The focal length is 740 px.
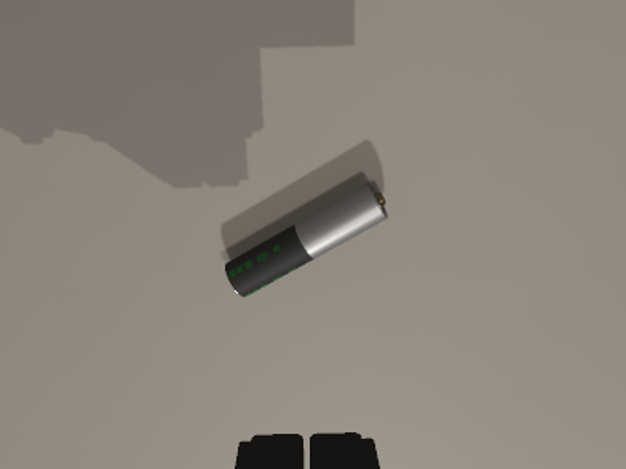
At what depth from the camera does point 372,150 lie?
0.190 metres

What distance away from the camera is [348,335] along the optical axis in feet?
0.699

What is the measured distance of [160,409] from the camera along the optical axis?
22.2 centimetres

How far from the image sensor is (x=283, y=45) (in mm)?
179

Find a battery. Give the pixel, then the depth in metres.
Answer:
(307, 240), 0.189 metres

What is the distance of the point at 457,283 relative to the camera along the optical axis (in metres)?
0.207

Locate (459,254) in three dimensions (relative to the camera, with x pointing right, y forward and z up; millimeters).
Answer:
(40, 203, -6)

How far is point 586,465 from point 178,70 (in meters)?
0.176

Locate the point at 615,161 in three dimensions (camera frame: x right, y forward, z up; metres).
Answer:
(0.078, 0.194, 0.019)

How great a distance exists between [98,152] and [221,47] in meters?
0.041

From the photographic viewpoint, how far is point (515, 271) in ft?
0.677

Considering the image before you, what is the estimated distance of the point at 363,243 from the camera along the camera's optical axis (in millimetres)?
201

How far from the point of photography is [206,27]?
177mm
